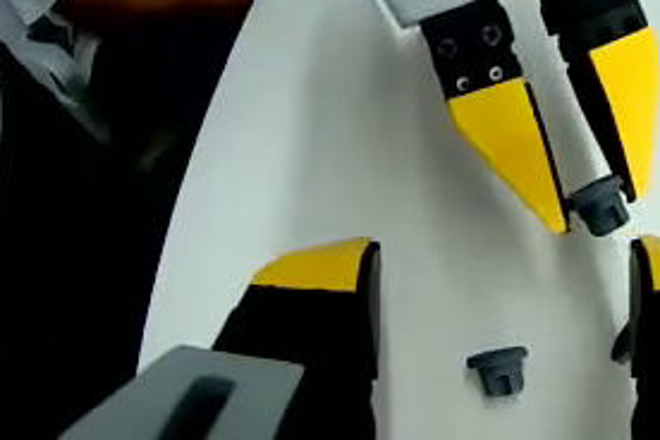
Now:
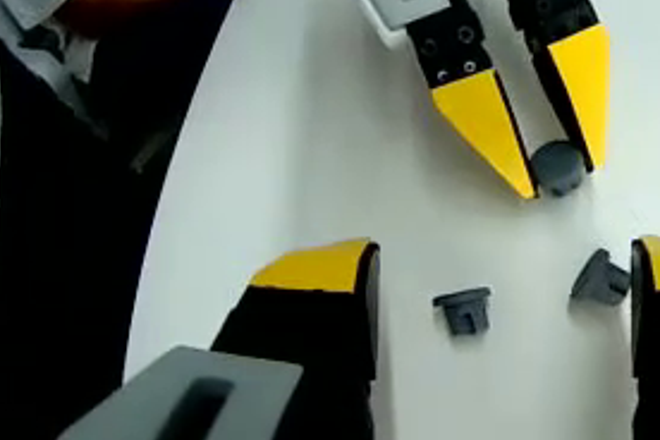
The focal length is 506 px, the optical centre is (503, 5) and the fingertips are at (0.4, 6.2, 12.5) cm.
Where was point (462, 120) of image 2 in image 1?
[486, 138]
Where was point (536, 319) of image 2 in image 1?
[571, 375]
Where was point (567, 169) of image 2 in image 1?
[605, 197]
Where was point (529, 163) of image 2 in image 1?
[561, 189]
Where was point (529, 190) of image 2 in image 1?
[560, 221]
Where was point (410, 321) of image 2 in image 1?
[428, 361]
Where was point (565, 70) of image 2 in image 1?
[607, 80]
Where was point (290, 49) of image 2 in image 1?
[305, 64]
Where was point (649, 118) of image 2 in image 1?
out of view
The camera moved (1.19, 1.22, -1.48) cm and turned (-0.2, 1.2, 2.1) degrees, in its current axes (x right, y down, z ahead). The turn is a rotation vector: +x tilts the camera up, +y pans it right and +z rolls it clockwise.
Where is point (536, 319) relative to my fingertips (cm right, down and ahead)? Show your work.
Match in image 1: (571, 375)
Lens distortion: too large to triangulate
Depth ≈ 13.7 cm
Right of the camera ≈ 1.0 cm
Down from the camera ≈ 9.9 cm
From the fingertips = (right, down, depth) − fingertips = (1.0, 9.9, 13.7) − (0.4, 6.2, 12.5) = (0.6, 3.7, 1.2) cm
Would the fingertips close on that exact spot? no
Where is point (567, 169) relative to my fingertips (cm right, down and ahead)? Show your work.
Match in image 1: (605, 197)
Lens distortion: too large to triangulate
Depth ≈ 16.1 cm
Right of the camera ≈ 2.1 cm
Down from the camera ≈ 5.4 cm
From the fingertips = (right, down, depth) − fingertips = (2.1, 5.4, 16.1) − (0.4, 6.2, 12.5) = (1.7, -0.8, 3.6) cm
Would the fingertips close on that exact spot? no
